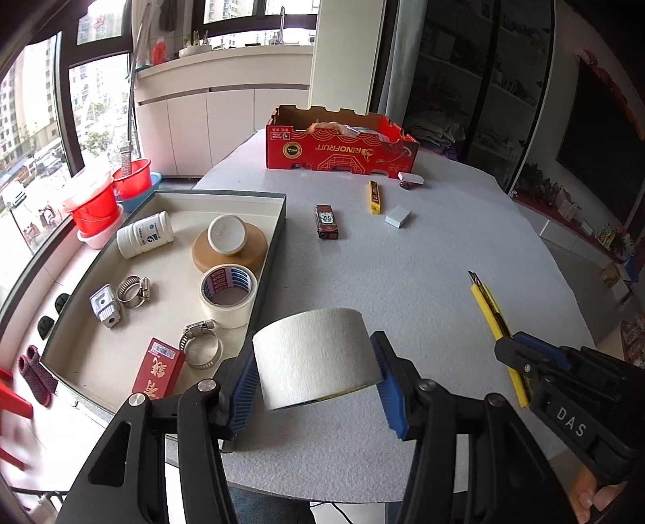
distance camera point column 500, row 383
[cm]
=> 18.5 centimetres
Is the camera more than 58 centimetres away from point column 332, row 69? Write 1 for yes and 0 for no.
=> 1
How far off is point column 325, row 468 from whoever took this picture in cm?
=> 13.7 centimetres
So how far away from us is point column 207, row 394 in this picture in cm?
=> 7.0 centimetres
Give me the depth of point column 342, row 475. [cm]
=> 13.4 centimetres
